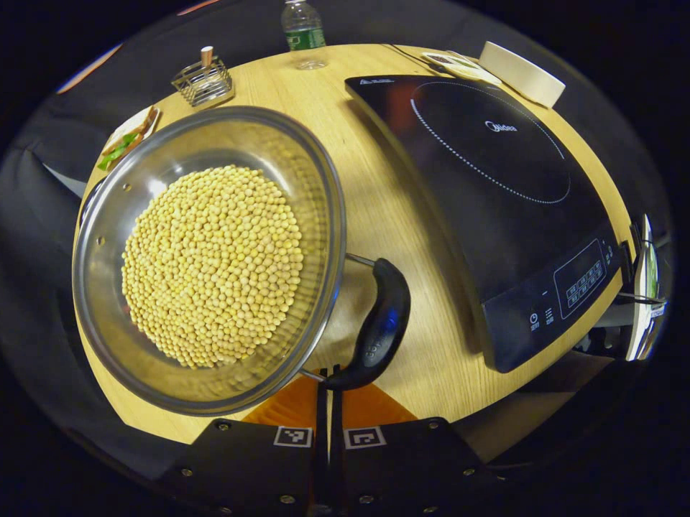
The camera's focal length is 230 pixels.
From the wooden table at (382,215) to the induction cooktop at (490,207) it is 8.6 centimeters.
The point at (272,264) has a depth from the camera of 16.3 centimeters.
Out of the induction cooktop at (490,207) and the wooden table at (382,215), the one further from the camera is the wooden table.
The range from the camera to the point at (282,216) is 16.9 centimeters.
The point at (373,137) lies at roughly 20.1 centimeters from the camera.
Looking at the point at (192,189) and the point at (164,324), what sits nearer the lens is the point at (164,324).
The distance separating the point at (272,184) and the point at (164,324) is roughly 16.9 centimeters.
